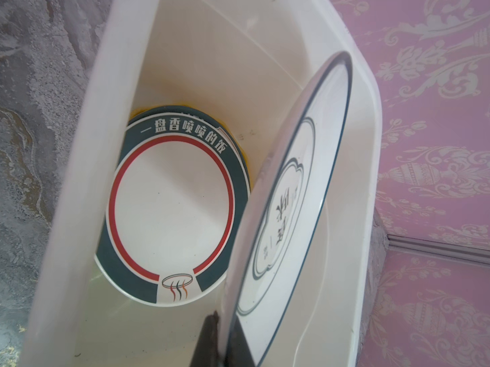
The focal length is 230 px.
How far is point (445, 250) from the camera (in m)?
0.688
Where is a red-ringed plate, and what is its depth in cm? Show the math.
Pixel: (172, 208)
Edge pixels: (151, 305), (200, 112)
Size in pixels = sqrt((200 - 151)^2 + (305 - 112)^2) = 199 px
True size ≈ 18.7 cm
Distance = focal length * true size / size in pixels = 230 * 18.7 / 199 = 21.6 cm
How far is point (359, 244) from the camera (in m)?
0.205
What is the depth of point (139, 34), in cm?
7.9
